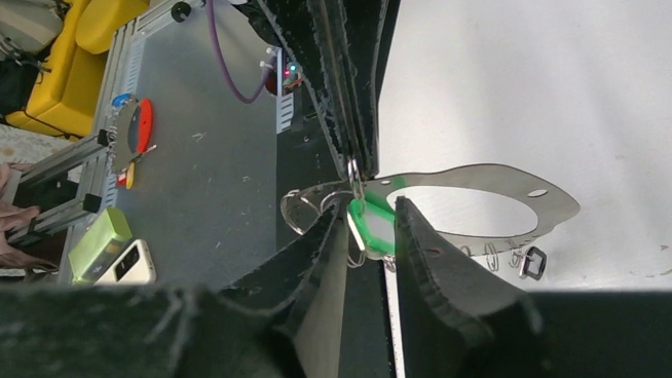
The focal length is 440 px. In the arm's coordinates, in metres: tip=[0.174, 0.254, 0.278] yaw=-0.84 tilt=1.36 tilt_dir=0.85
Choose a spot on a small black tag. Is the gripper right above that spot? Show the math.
Small black tag: at (532, 261)
Where the gripper would land: (531, 299)
Offset right in the image ≈ 0.006 m
Offset up in the image ≈ 0.031 m
Image right, in the arm's axes = (cos(yaw), sin(yaw)) = (cos(-0.84), sin(-0.84)) = (0.667, -0.745)
Image up, in the arm's axes = (-sin(yaw), cos(yaw)) = (0.745, 0.667)
Move = offset right × image right + offset up × image up = 0.006 × (0.667, -0.745) + 0.031 × (0.745, 0.667) = (0.027, 0.016) m
New position = tip + move = (0.174, 0.254) + (0.027, 0.016) = (0.201, 0.270) m
Length of the move = √(0.027² + 0.016²) = 0.031 m
Lined up (within 0.02 m)? 0.031 ≥ 0.02, so no
